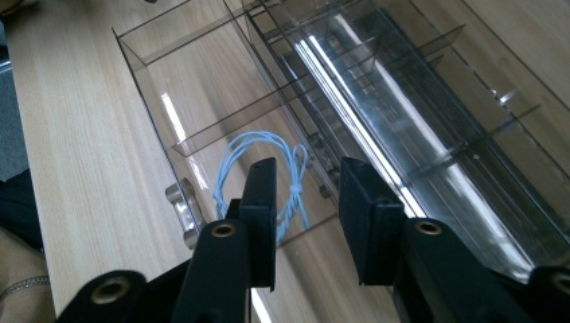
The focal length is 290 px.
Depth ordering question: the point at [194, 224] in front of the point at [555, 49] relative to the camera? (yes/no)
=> Yes
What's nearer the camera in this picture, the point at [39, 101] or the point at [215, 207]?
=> Pretty sure it's the point at [215, 207].
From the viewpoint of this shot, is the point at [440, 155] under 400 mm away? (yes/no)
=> Yes
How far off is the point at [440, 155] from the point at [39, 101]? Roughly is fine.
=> About 355 mm.
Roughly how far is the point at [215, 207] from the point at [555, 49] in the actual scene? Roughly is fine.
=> Approximately 326 mm.
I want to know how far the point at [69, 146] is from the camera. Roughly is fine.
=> The point at [69, 146] sits about 254 mm away.
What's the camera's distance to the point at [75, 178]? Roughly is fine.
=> It's 245 mm away.
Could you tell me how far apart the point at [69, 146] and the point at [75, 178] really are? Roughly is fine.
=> Estimated: 32 mm.
